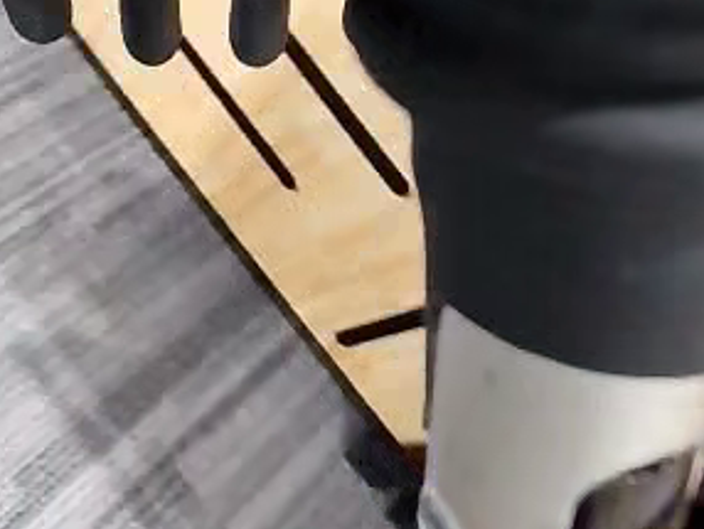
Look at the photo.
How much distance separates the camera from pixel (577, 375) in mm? 85 mm.
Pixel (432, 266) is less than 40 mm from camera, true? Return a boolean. False
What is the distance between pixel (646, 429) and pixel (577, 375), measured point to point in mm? 10 mm.
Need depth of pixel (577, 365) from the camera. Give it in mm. 85 mm.
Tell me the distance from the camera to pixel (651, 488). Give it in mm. 96 mm.
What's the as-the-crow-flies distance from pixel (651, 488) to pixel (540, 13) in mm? 60 mm.
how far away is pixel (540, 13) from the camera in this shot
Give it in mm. 64 mm.
